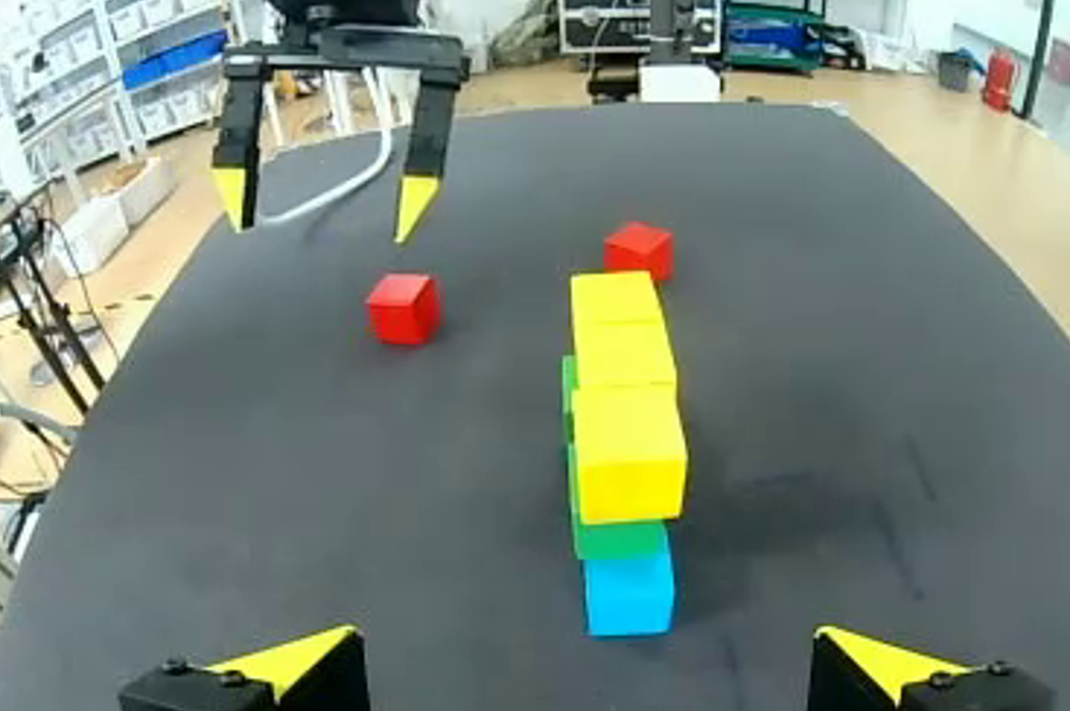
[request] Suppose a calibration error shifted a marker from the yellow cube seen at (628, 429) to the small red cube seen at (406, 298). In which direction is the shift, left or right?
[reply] left
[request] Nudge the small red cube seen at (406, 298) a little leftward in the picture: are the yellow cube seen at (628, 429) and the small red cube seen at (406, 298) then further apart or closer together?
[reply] further apart
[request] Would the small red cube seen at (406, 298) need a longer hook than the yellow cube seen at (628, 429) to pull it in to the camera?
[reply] yes
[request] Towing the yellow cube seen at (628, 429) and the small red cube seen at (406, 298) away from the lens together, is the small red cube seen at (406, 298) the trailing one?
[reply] no
